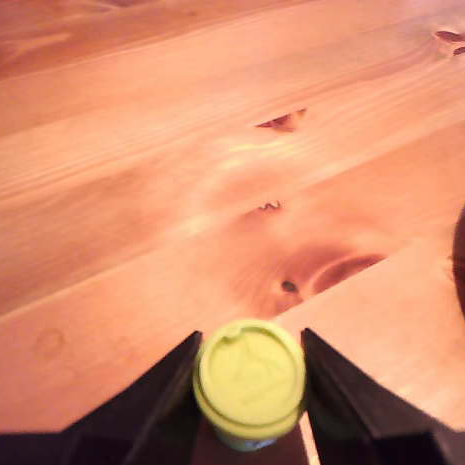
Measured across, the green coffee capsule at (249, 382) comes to 29mm.
